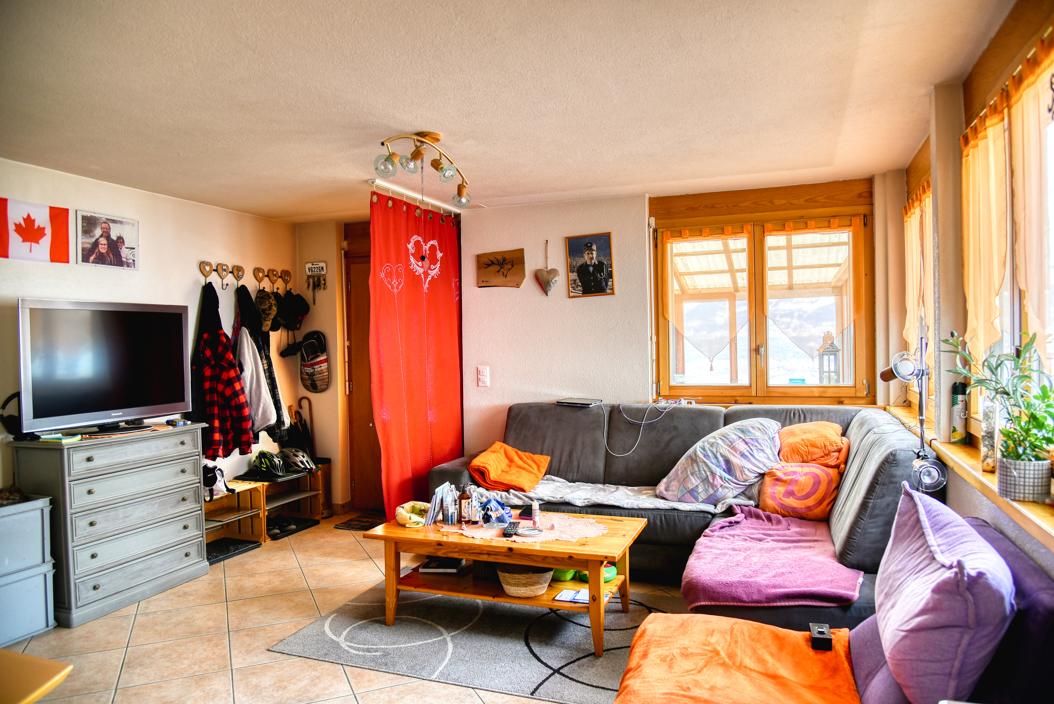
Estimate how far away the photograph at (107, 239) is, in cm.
398.1
